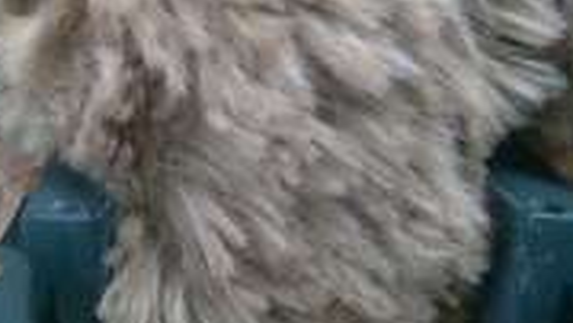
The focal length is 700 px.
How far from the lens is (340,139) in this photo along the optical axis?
0.237 ft

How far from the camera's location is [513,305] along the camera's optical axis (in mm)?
78

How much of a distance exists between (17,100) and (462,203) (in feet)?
0.161

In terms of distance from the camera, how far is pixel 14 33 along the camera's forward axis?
71 millimetres

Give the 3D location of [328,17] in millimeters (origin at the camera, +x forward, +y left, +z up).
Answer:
(69, -4, 14)

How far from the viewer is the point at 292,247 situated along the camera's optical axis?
2.92 inches

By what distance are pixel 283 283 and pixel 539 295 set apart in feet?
0.089

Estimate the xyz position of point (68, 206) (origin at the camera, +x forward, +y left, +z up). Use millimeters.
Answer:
(71, 23, -5)

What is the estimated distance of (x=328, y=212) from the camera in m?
0.074

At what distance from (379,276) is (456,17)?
29 millimetres

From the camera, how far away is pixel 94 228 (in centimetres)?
7.0

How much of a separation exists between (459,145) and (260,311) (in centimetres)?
2.8

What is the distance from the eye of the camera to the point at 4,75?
0.073 metres

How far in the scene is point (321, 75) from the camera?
7.1 cm

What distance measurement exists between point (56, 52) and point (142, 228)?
2.1 cm

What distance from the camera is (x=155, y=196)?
0.074 meters

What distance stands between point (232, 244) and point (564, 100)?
4.1 cm

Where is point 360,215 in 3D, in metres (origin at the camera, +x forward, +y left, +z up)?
(0.075, -0.008, -0.006)
